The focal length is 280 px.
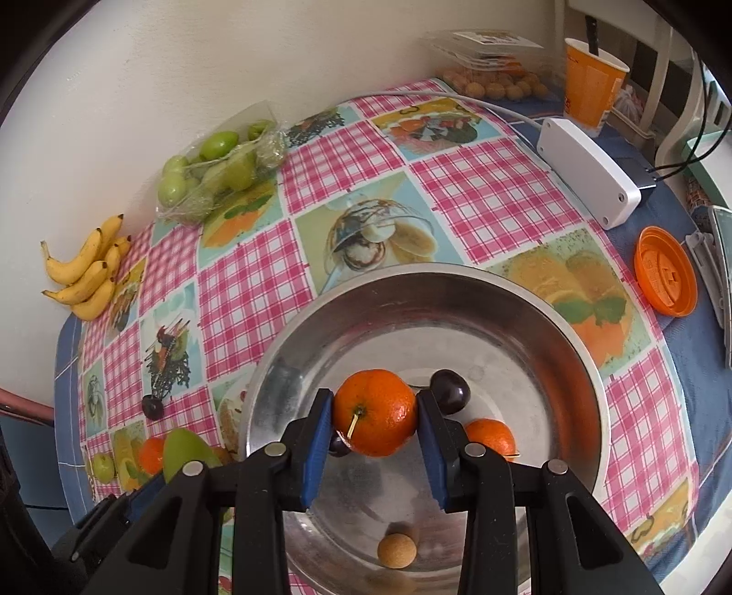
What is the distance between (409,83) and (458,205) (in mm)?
268

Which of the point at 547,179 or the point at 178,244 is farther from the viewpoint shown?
the point at 178,244

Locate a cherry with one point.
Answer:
(451, 391)

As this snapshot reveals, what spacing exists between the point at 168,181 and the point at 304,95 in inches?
8.61

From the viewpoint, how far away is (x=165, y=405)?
22.9 centimetres

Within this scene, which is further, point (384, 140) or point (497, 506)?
point (384, 140)

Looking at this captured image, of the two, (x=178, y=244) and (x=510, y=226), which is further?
(x=178, y=244)

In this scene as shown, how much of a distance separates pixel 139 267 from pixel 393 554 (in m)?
0.481

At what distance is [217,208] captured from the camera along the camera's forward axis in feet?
0.990

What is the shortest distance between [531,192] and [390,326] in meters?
0.178

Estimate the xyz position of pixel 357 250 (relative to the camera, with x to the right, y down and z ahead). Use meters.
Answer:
(-0.011, -0.059, 0.225)

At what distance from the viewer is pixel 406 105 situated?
0.934ft

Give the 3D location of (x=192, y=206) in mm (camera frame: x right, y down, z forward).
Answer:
(-207, -135, 258)

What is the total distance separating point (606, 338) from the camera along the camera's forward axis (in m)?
0.154

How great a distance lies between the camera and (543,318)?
14.4 centimetres

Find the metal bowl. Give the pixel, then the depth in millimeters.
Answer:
(590,366), 126 millimeters

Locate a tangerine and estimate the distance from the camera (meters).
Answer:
(374, 412), 0.108 meters

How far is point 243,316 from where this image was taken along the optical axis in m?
0.233

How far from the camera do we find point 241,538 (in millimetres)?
45

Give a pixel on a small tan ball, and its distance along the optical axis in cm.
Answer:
(396, 550), 13.2 cm

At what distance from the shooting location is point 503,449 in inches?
5.01
